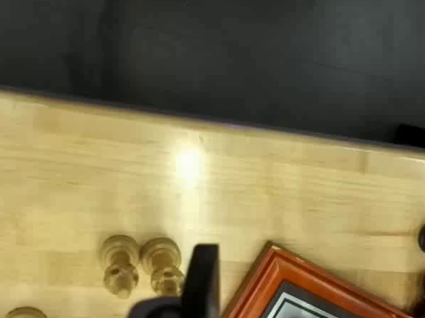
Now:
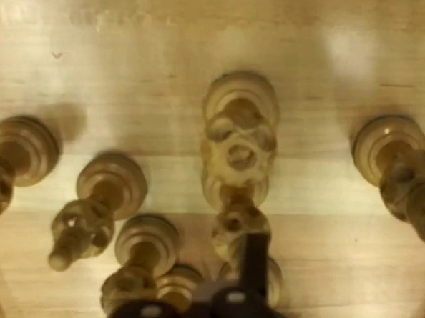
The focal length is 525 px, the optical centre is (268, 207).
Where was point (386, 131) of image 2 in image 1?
out of view
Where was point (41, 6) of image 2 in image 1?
out of view
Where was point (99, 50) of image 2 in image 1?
out of view
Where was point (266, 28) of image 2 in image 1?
[43, 285]
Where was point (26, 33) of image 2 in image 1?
out of view
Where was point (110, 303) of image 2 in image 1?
out of view
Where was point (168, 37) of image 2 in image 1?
out of view
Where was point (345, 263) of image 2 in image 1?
out of view
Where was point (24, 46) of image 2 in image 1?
out of view
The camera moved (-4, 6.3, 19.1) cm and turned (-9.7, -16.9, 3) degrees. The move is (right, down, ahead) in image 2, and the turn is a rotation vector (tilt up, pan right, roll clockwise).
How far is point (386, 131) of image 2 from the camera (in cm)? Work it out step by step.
In image 1: out of view, so can't triangulate
Depth by eye ≈ 21.0 cm
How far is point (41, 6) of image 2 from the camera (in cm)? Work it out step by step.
In image 1: out of view, so can't triangulate
Depth by eye ≈ 19.6 cm
